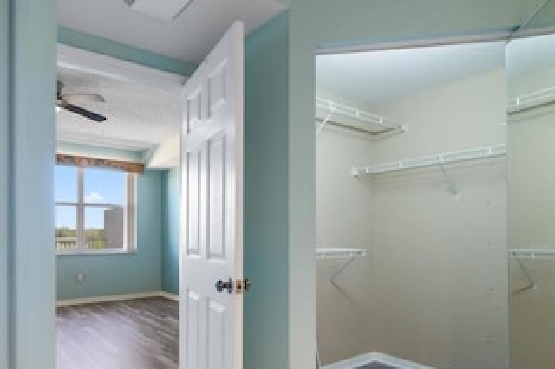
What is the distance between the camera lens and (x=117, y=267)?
6052 mm

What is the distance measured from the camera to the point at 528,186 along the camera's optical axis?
1.81 meters

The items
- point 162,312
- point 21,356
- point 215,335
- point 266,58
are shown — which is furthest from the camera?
point 162,312

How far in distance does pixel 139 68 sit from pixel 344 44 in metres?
1.13

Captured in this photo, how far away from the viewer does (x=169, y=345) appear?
3668 millimetres

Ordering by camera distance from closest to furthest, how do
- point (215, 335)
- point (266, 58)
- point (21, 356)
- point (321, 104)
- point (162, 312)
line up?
1. point (21, 356)
2. point (215, 335)
3. point (266, 58)
4. point (321, 104)
5. point (162, 312)

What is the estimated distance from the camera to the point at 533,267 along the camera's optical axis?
1.76 metres

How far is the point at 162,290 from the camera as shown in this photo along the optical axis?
6500mm

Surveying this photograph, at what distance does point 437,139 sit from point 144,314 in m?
4.31

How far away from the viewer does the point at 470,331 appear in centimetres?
291

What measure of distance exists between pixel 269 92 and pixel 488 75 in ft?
6.42

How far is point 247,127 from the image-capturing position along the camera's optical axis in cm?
213

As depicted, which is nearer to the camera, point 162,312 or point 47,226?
point 47,226

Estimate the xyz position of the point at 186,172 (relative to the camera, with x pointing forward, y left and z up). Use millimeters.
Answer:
(2283, 592, 55)

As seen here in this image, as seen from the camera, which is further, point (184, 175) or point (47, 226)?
point (184, 175)

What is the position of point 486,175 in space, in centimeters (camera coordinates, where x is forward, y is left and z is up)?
(305, -149, 1)

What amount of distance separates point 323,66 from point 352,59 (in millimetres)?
213

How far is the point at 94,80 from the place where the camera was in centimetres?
348

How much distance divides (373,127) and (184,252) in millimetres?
2146

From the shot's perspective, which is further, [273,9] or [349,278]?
[349,278]

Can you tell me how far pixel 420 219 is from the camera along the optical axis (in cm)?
331

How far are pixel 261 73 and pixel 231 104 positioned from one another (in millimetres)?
430

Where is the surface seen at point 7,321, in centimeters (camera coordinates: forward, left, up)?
(94, 80, -40)
